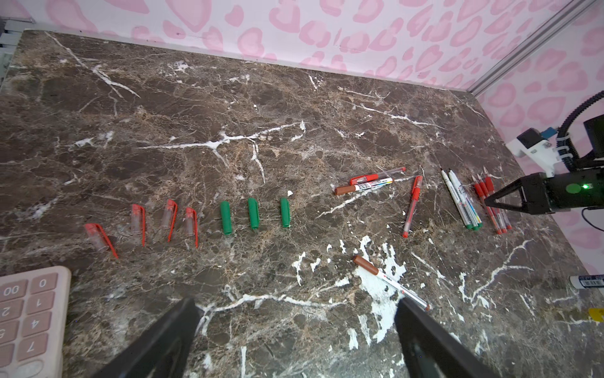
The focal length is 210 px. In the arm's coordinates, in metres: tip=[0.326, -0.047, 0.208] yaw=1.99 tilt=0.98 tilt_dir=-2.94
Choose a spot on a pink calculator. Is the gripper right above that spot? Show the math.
Pink calculator: at (47, 293)
Spot straight below the gripper: (243, 308)
Error right in the image: about -0.188 m
Error up in the image: about 0.013 m
Image right, in the arm's axes = (cos(yaw), sin(yaw)) = (cos(1.99), sin(1.99)) = (-0.407, 0.913)
Image up, in the arm's axes = (-sin(yaw), cos(yaw)) = (-0.913, -0.407)
Move = error right * image right + error up * image up = -0.188 * (-0.407, 0.913) + 0.013 * (-0.913, -0.407) = (0.065, -0.177) m
Goal = tip + move = (0.326, -0.047) + (0.065, -0.177) = (0.391, -0.224) m
Distance to move = sqrt(0.065^2 + (-0.177)^2) = 0.189 m
Lined up (within 0.02 m)? 0.189 >= 0.02, so no
